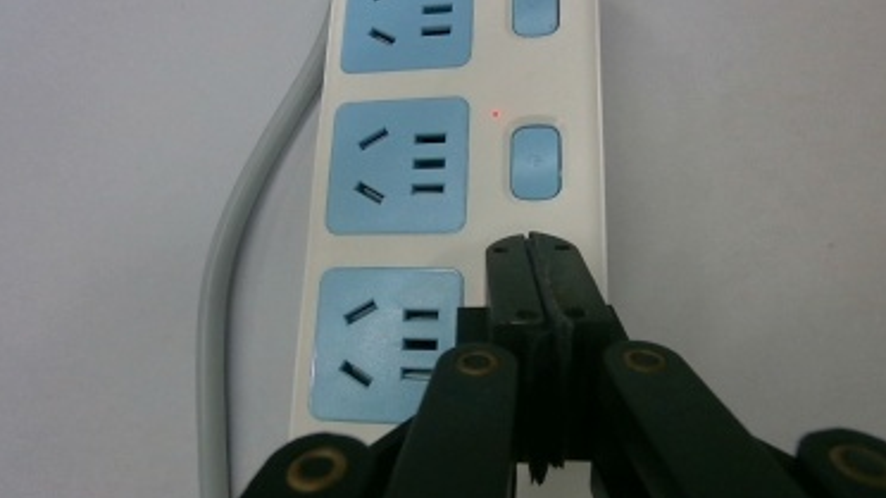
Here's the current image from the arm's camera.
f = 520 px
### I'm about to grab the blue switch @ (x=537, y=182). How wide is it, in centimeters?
I'd put it at 1.1 centimeters.

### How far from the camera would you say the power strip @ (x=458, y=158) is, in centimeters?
Its depth is about 12.4 centimeters.

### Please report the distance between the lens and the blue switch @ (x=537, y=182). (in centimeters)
Close to 12.1 centimeters.

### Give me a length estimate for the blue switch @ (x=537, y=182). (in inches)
Roughly 0.7 inches.

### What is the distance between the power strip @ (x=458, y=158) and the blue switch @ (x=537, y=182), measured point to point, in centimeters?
Around 2.0 centimeters.

